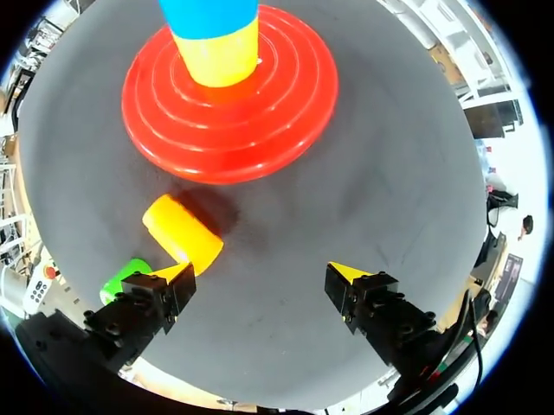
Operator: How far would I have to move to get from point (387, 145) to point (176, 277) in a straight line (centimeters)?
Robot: Roughly 19.0 centimeters.
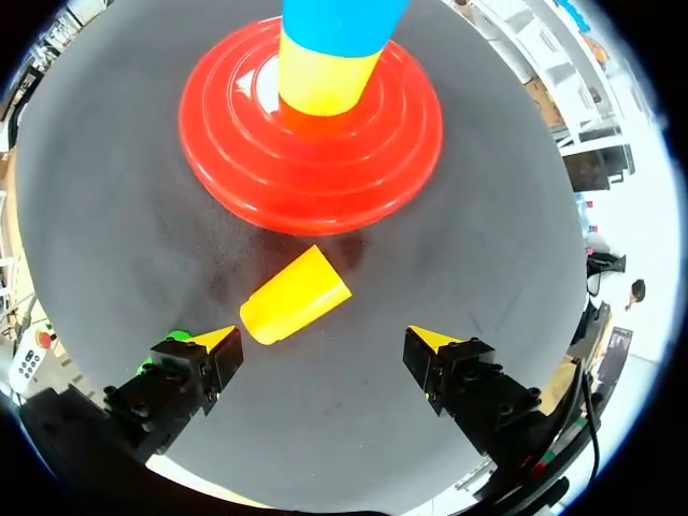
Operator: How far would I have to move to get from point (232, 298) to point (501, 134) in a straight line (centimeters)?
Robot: Roughly 27.3 centimeters.
